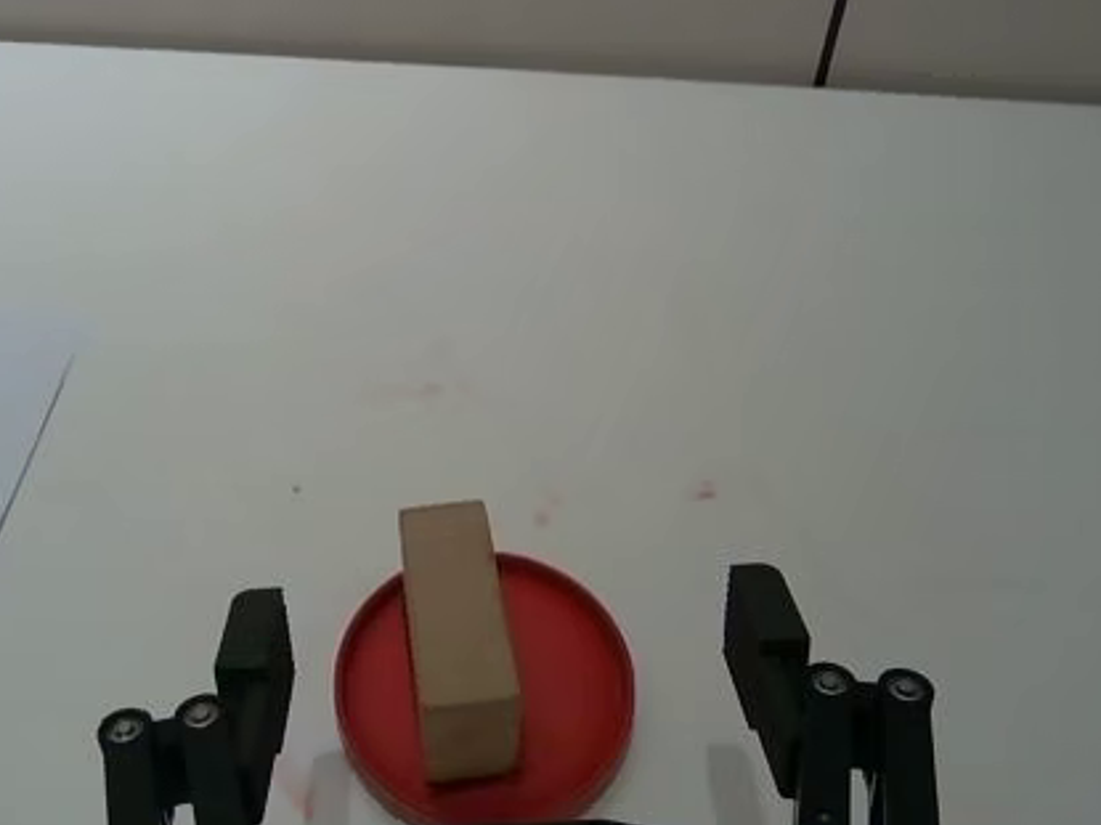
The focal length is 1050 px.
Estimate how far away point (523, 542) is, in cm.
27.4
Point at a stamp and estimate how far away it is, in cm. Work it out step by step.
Location: (454, 635)
Edges: (445, 502), (478, 782)
Apparent size = √((478 − 445)² + (782 − 502)²) = 282 px
Real size ≈ 5.9 cm
Depth = focal length × real size / apparent size = 1050 × 5.9 / 282 = 22.0 cm
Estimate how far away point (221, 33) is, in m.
0.451
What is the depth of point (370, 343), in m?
0.320
